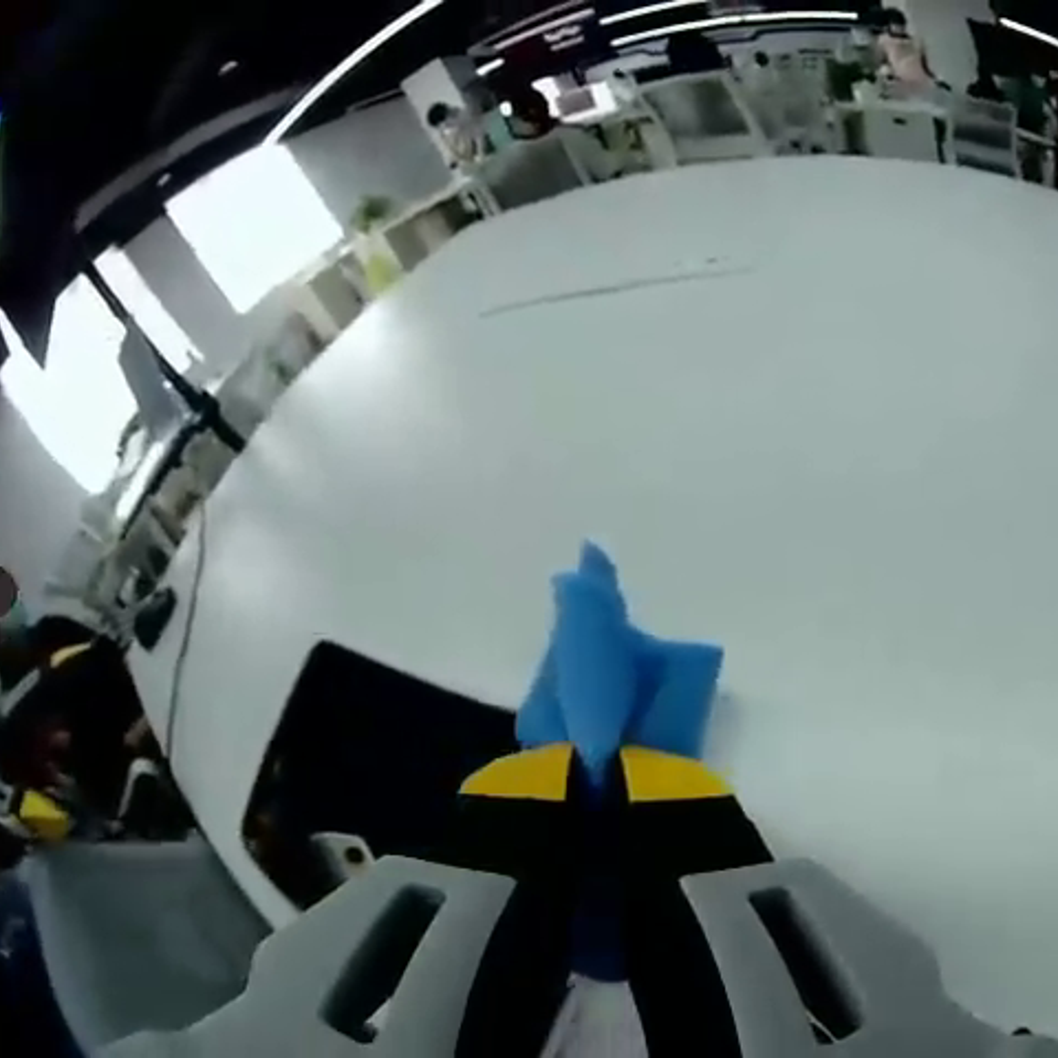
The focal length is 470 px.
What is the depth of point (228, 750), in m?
0.25
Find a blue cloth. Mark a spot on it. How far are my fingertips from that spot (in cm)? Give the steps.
Where the fingertips would meet: at (610, 729), depth: about 12.8 cm
Blue cloth: at (616, 684), depth: about 11.0 cm
Forward = object depth - fingertip depth = 11.0 - 12.8 = -1.8 cm
Right of the fingertips: about -0.1 cm
Down from the fingertips: about -2.0 cm
Distance = sqrt(forward^2 + right^2 + down^2) = sqrt((-1.8)^2 + (-0.1)^2 + (-2.0)^2) = 2.7 cm
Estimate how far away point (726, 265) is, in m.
0.36
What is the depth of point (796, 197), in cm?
43.2
